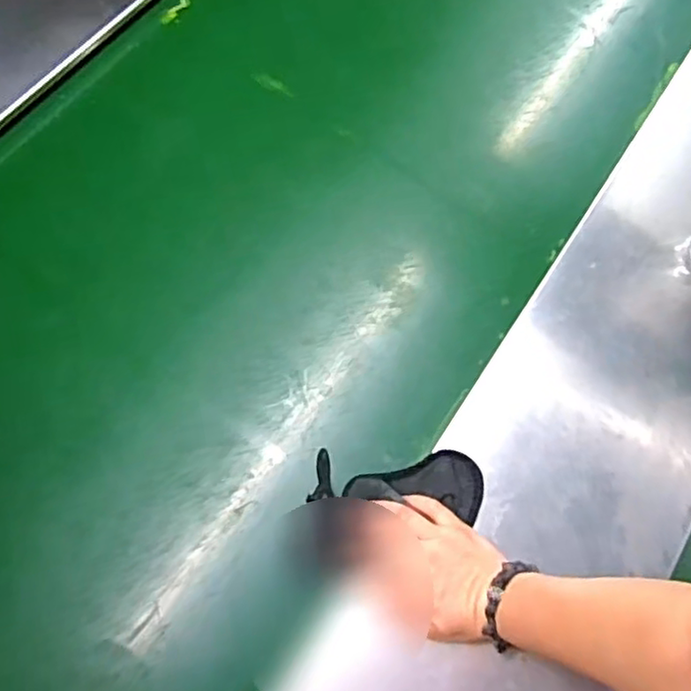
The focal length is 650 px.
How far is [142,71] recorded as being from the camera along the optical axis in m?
0.74

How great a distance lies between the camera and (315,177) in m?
0.69

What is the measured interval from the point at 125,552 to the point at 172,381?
0.15 metres

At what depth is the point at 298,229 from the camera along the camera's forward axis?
675 mm

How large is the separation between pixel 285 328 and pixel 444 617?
11.59 inches

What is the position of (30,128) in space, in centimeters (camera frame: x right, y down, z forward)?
(-33.1, -23.5, 72.2)

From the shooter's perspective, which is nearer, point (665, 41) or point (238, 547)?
point (238, 547)

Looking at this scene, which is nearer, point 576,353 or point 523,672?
point 523,672

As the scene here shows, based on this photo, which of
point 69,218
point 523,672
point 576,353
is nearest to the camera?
point 523,672

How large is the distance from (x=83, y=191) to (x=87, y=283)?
0.10 metres

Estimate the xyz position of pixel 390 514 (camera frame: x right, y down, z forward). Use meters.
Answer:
(0.041, 0.140, 0.563)

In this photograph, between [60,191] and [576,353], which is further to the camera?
[60,191]

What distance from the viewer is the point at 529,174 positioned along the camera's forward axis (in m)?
0.72

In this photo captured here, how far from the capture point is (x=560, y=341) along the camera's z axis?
25.08 inches

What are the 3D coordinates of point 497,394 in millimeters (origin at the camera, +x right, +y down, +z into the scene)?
(147, 45, 618)

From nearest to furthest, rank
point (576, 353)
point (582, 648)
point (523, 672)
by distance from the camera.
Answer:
point (582, 648) → point (523, 672) → point (576, 353)

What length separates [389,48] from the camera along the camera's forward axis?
772 millimetres

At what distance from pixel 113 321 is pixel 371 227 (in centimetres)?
27.3

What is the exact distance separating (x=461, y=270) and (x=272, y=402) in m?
0.23

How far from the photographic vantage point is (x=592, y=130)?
0.73 meters

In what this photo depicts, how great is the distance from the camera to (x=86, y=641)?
0.60 meters

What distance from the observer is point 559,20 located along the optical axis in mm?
779

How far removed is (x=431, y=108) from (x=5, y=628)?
0.66 m
